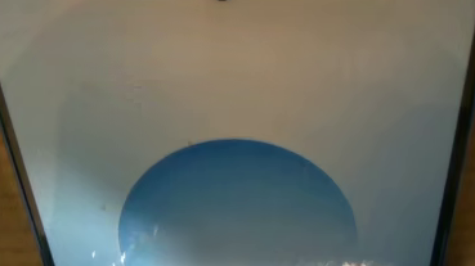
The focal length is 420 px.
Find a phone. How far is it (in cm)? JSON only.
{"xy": [233, 84], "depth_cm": 6.4}
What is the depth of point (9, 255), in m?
0.089
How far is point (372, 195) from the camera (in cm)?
7.2
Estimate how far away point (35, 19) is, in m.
0.061
